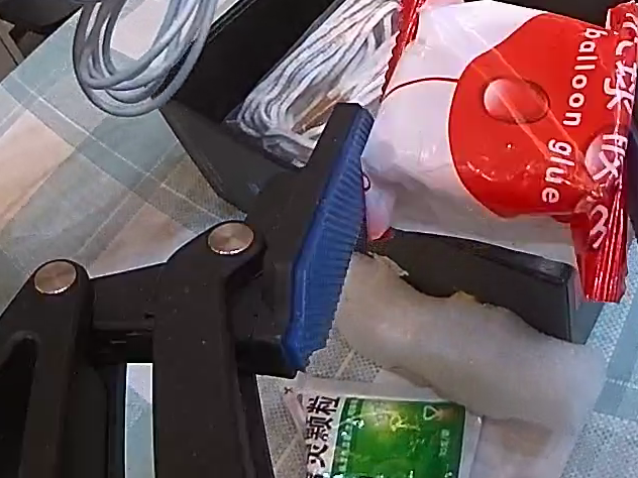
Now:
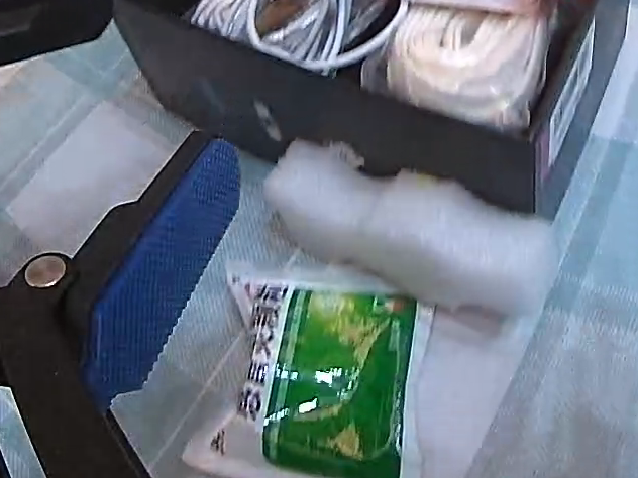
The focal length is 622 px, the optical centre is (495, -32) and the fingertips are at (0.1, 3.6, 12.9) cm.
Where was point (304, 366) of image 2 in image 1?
[358, 473]
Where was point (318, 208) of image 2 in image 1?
[370, 317]
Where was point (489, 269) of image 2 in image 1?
[534, 388]
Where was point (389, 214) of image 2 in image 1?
[438, 330]
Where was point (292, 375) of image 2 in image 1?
out of view
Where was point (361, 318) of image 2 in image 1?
[412, 427]
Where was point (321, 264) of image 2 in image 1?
[373, 369]
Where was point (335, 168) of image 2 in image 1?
[387, 283]
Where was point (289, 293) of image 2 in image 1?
[341, 404]
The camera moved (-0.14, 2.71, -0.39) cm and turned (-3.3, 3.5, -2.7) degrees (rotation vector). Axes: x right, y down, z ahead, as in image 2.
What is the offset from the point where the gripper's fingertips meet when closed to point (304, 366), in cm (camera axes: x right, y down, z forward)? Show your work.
Same point in image 1: (358, 473)
Lens distortion: too large to triangulate
Estimated depth ≈ 15.0 cm
Right of the camera ≈ -5.7 cm
Down from the camera ≈ 11.8 cm
Offset = (right, down, depth) − fingertips = (-5.7, 11.8, 15.0) − (0.1, 3.6, 12.9) = (-5.8, 8.2, 2.1) cm
Between the fingers? no
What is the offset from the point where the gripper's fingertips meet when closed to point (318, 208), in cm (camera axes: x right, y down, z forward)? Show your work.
Same point in image 1: (370, 317)
Lens distortion: too large to triangulate
Estimated depth ≈ 17.6 cm
Right of the camera ≈ -5.5 cm
Down from the camera ≈ 7.4 cm
Offset = (right, down, depth) − fingertips = (-5.5, 7.4, 17.6) − (0.1, 3.6, 12.9) = (-5.6, 3.8, 4.7) cm
Between the fingers? no
